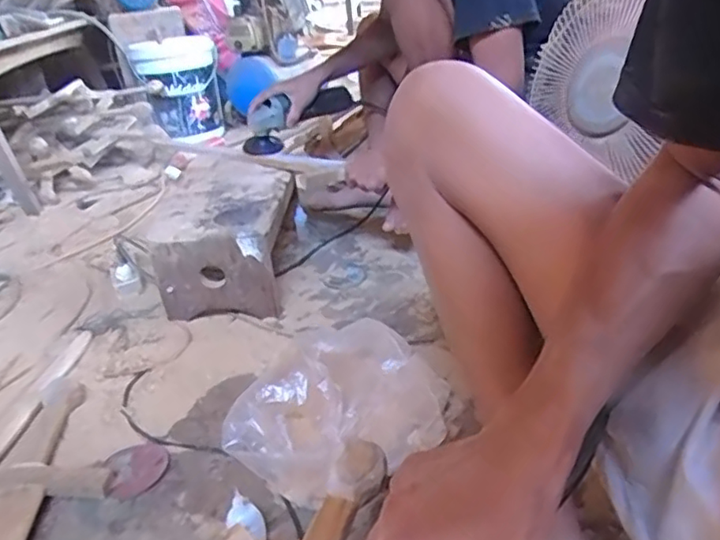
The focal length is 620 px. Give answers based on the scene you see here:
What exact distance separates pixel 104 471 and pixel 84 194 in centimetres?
124.6

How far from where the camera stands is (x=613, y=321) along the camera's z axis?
40.3 cm

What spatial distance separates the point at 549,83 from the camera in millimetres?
847

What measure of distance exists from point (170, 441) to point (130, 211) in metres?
0.999

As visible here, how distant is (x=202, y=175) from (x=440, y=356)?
67.9cm

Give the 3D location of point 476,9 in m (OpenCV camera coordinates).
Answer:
(0.193, -0.431, 1.025)

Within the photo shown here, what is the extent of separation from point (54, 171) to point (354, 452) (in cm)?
176.1

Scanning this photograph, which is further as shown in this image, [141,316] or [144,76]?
[144,76]

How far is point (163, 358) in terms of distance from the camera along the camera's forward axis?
43.51 inches

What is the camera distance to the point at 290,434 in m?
0.875

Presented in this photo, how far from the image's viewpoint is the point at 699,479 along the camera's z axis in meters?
0.414

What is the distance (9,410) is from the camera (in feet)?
3.334

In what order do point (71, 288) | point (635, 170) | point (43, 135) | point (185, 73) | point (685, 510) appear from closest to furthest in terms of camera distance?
point (685, 510) < point (635, 170) < point (71, 288) < point (43, 135) < point (185, 73)

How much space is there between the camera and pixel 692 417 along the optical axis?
43.2 cm

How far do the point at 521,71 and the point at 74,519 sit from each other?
97.1 cm

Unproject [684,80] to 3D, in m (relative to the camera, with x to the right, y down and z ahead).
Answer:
(0.186, -0.109, 0.356)

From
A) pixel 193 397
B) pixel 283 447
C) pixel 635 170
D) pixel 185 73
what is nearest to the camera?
pixel 635 170

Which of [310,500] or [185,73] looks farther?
[185,73]

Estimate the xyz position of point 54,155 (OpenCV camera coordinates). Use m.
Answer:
(-0.997, -0.372, 2.015)

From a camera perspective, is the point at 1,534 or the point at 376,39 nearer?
the point at 1,534

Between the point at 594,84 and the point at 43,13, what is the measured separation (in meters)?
2.124

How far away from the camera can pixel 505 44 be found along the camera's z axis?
3.414 ft

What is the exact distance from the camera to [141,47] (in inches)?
89.37
